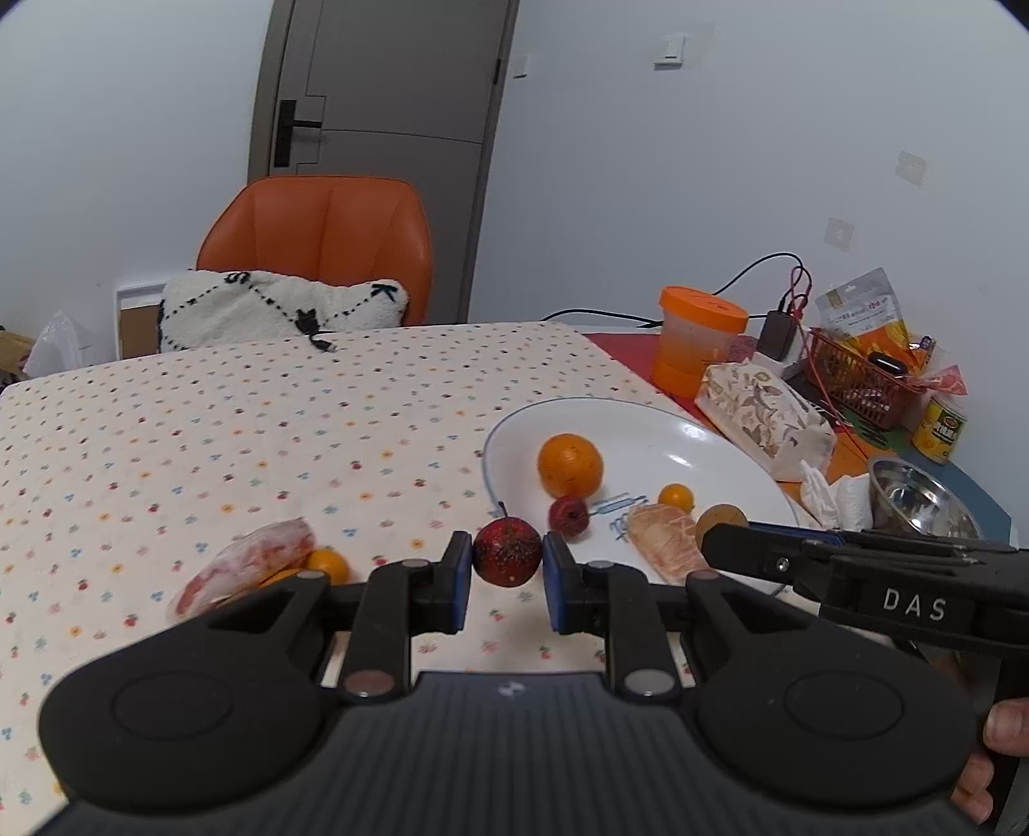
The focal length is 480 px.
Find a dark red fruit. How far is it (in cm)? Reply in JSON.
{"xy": [570, 515], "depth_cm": 26.6}
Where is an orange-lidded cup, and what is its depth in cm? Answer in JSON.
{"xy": [701, 323], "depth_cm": 45.8}
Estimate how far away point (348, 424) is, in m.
0.352
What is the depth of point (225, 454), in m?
0.292
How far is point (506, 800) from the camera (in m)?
0.039
